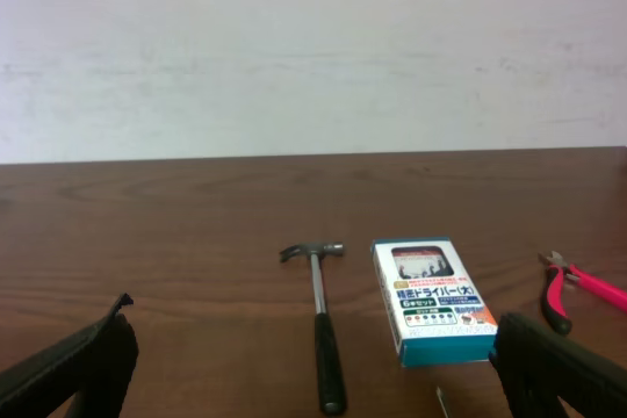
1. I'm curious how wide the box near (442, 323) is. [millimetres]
Looks like 79 millimetres.
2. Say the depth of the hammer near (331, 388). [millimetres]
The hammer near (331, 388) sits about 254 millimetres away.
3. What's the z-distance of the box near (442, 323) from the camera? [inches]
I'd say 11.2 inches.
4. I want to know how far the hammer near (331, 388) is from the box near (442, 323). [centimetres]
Around 9.8 centimetres, point to point.
